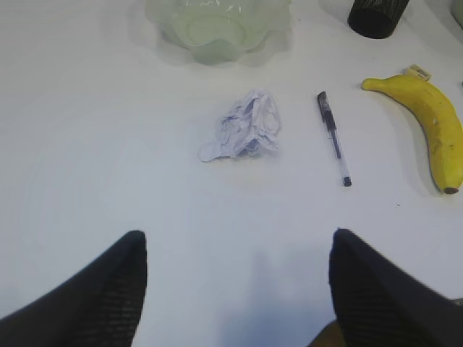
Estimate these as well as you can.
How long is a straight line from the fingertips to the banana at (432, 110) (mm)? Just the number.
424
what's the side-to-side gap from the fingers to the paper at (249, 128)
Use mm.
right 17
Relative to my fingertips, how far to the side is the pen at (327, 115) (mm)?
right 120
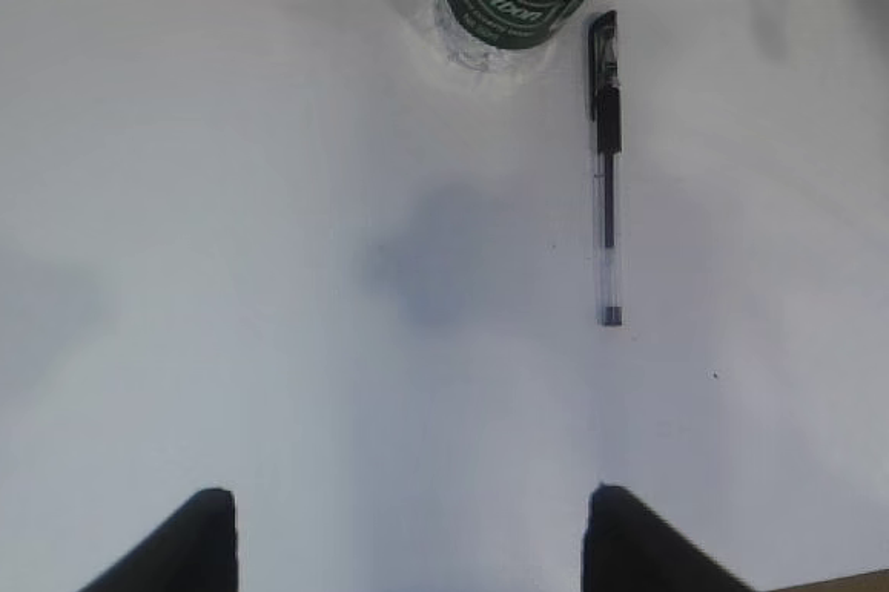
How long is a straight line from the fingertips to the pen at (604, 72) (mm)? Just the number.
308
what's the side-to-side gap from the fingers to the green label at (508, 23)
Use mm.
right 42
